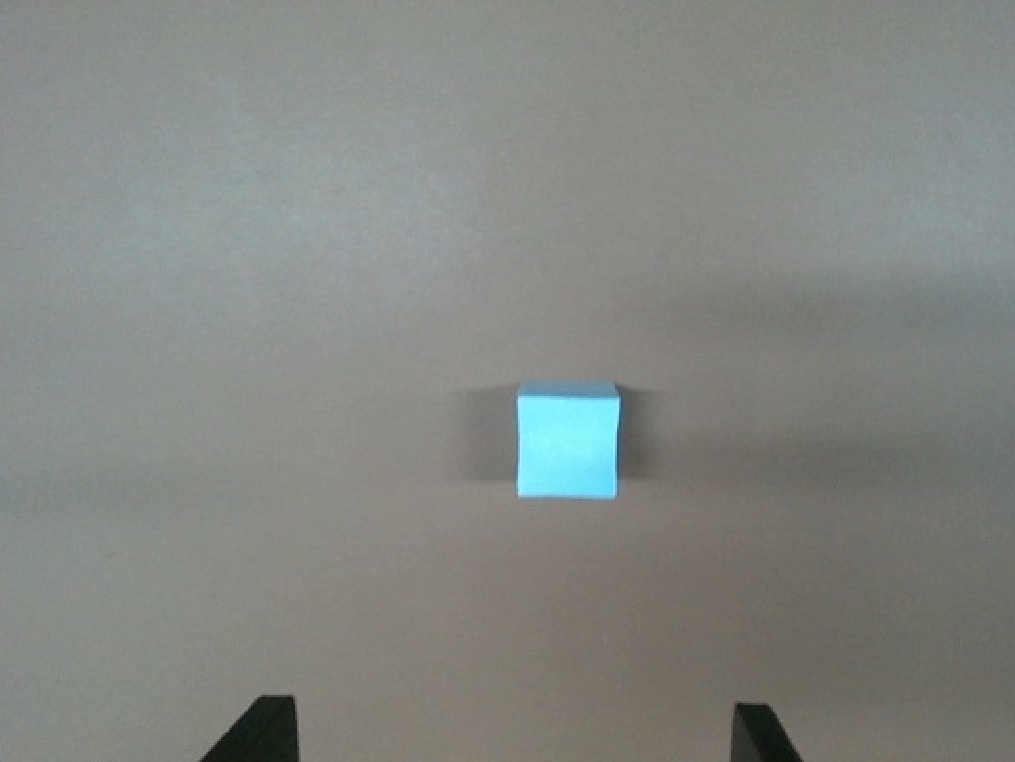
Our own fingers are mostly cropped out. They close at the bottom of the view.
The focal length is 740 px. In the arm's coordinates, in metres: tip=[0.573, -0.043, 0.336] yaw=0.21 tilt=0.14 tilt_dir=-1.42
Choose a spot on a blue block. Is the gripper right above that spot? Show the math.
Blue block: pixel (566, 420)
Where the gripper would land: (547, 463)
Gap right in the image ≈ 0.011 m
Gap up in the image ≈ 0.025 m
Image right, in the arm's axes = (cos(yaw), sin(yaw)) = (cos(0.21), sin(0.21)) = (0.978, 0.208)
Image up, in the arm's axes = (-sin(yaw), cos(yaw)) = (-0.208, 0.978)
Move = gap right * image right + gap up * image up = 0.011 * (0.978, 0.208) + 0.025 * (-0.208, 0.978) = (0.006, 0.027) m
Goal = tip + move = (0.573, -0.043) + (0.006, 0.027) = (0.579, -0.016) m
Distance to move = sqrt(0.006^2 + 0.027^2) = 0.028 m
Lined up (within 0.02 m)? 0.028 >= 0.02, so no
